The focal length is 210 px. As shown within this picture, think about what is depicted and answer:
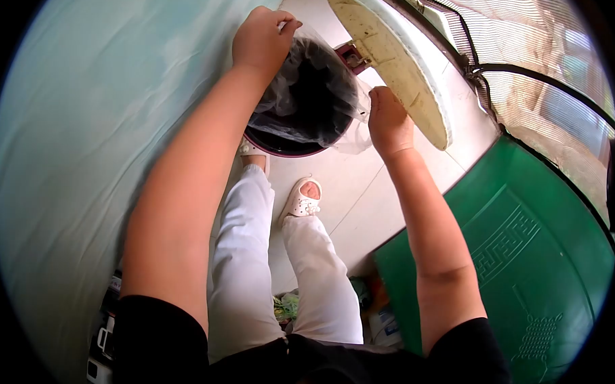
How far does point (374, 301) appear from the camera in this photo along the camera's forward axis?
1.024 meters

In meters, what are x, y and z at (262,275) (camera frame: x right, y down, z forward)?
(-0.085, 0.158, 0.365)

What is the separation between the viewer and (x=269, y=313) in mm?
348

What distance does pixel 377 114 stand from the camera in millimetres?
284

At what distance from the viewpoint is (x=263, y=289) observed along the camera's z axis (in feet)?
1.146

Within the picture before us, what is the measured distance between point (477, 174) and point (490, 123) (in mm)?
256

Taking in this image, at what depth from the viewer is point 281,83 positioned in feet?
0.841

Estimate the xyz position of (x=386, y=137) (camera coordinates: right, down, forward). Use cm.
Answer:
(11.3, -7.8, 27.7)

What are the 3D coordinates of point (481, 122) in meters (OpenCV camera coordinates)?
(0.758, -0.293, 0.630)

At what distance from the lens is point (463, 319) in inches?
5.84

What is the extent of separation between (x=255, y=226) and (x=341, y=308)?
253 millimetres

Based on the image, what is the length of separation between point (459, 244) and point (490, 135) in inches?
34.04

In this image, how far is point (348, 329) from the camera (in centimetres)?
36.0

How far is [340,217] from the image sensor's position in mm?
820

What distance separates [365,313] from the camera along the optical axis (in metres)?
1.097
